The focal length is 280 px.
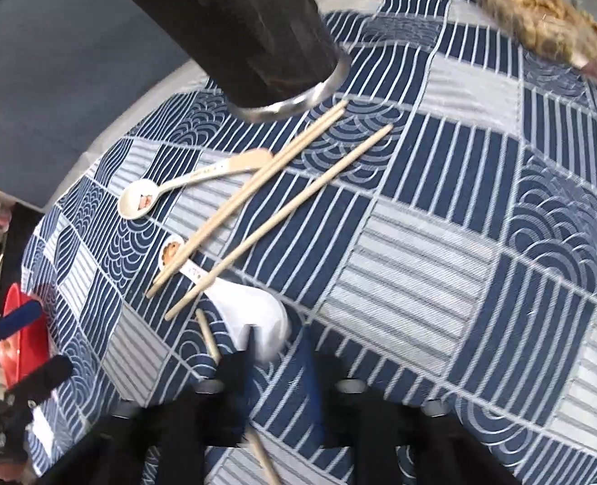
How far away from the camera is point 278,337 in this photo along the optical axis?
0.134m

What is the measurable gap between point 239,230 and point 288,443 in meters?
0.133

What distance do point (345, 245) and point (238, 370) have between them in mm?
87

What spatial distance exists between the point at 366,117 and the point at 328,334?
0.139 m

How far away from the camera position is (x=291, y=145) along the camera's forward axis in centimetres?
17.9

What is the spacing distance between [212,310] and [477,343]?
0.503ft

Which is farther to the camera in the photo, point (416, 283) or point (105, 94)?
point (105, 94)

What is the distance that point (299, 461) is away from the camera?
11.7 centimetres

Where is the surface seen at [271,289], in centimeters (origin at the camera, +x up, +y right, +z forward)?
(-2.6, -1.5, 15.7)

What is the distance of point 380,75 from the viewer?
0.589 ft

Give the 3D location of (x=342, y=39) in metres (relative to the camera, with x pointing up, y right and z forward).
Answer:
(0.192, 0.046, 0.210)

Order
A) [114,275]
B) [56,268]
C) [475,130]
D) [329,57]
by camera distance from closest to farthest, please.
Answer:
1. [475,130]
2. [329,57]
3. [114,275]
4. [56,268]

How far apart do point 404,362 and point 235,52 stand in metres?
0.201

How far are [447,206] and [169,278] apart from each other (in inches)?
7.46

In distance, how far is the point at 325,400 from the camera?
0.077 m

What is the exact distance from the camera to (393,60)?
0.180m

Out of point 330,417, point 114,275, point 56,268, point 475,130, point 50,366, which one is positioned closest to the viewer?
point 330,417

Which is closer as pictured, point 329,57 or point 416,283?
point 416,283

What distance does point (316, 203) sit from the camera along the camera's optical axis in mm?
164

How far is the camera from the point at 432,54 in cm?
16.9

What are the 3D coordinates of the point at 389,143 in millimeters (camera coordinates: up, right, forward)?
(62, 57, 159)

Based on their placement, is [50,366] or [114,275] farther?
[114,275]

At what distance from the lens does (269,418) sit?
0.131 metres
